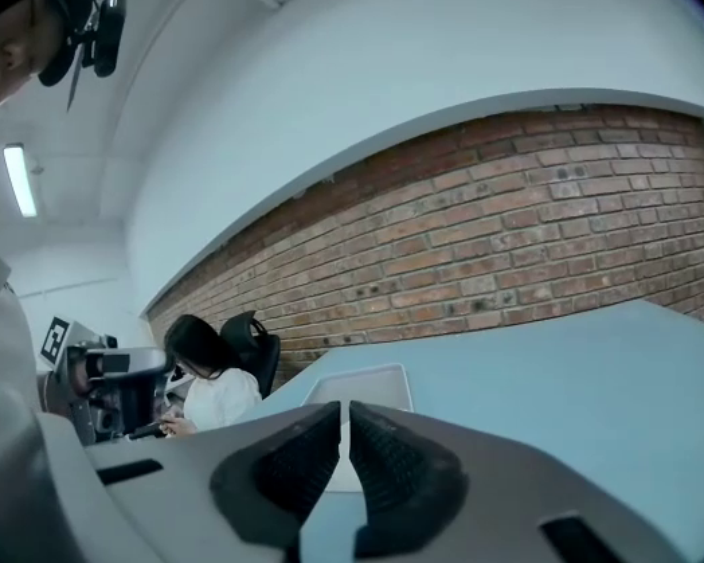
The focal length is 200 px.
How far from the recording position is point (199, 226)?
100.9 centimetres

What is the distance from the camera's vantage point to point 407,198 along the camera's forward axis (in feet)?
2.207

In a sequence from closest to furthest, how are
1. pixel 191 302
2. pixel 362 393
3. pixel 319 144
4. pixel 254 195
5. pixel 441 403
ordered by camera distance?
pixel 441 403
pixel 362 393
pixel 319 144
pixel 254 195
pixel 191 302

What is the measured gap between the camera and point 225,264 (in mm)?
1145

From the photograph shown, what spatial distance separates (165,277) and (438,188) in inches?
77.96

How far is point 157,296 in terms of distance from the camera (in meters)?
1.659

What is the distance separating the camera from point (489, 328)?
0.591m

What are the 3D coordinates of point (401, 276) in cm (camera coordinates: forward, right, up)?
(71.0, 17.3, 2.0)

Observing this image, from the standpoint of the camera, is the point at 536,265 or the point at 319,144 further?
the point at 319,144

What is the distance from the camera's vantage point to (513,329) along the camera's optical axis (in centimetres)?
52.4

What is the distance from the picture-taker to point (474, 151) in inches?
22.04

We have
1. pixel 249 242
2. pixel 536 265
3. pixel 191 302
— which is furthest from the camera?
pixel 191 302

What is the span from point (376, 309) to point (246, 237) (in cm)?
80.0

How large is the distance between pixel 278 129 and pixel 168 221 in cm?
121.7

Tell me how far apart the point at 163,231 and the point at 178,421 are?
1529mm

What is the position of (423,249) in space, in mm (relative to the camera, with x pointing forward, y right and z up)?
(668, 242, 111)

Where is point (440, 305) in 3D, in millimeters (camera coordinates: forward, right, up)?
(659, 300, -79)

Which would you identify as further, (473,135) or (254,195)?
(254,195)

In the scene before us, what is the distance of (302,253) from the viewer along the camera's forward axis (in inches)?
34.65

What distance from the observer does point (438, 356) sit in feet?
1.708

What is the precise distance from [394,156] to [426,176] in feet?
0.458

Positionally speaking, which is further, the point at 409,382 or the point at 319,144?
the point at 319,144

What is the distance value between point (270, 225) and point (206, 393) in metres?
0.778
